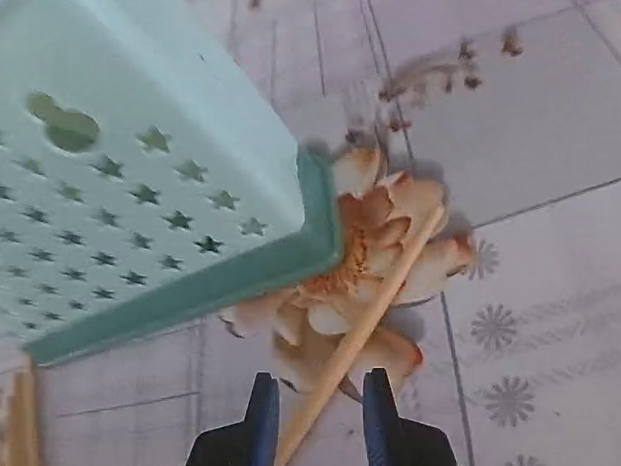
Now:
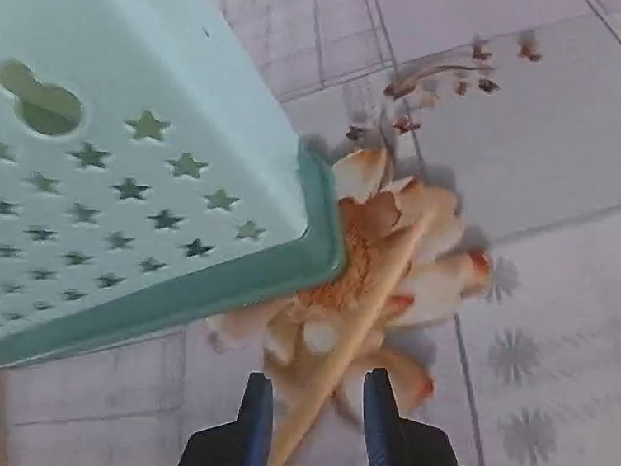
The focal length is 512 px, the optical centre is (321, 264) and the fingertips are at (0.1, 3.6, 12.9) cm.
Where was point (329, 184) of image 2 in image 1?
[329, 182]
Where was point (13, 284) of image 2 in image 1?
[48, 286]
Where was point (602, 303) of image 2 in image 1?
[579, 276]
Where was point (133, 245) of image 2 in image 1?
[151, 245]
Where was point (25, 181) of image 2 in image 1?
[55, 193]
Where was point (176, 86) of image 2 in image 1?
[177, 106]
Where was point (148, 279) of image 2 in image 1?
[167, 276]
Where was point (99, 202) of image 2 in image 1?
[119, 207]
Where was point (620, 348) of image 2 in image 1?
[596, 317]
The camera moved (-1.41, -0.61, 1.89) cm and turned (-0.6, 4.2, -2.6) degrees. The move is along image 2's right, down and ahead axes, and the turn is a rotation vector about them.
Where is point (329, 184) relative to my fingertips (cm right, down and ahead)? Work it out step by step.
In image 1: (329, 182)
Lens distortion: small
With the camera's turn undone = (329, 182) rotated by (0.6, -4.2, 2.6) degrees = (295, 176)
Disparity in x = 295 - 329 = -34 px
Pixels from centre = 295 - 321 = -26 px
Depth = (focal length * move right - pixels from centre * move ahead) / disparity = (512 * (-1.41) - (-26) * 1.89) / (-34) = (-721.92 - (-49.14)) / (-34) = -672.78 / (-34) = 19.8 cm
Right of the camera = (x - centre x) * depth / focal length = (329 - 321) * 19.8 / 512 = 0.3 cm
Down from the camera = (y - centre y) * depth / focal length = (184 - 264) * 19.8 / 512 = -3.1 cm
Offset = (right, down, depth) - fingertips = (0.3, -3.1, 19.8) - (0.1, 3.6, 12.9) = (0.2, -6.7, 6.9) cm
If I closed now, would that point be between the fingertips? no
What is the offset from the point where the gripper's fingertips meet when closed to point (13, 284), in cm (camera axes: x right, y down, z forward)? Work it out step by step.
In image 1: (48, 286)
Lens distortion: too large to triangulate
Estimated depth ≈ 17.5 cm
Right of the camera ≈ -12.1 cm
Down from the camera ≈ 0.8 cm
Offset = (right, down, depth) - fingertips = (-12.1, 0.8, 17.5) - (0.1, 3.6, 12.9) = (-12.2, -2.8, 4.6) cm
If I closed now, would that point be between the fingertips? no
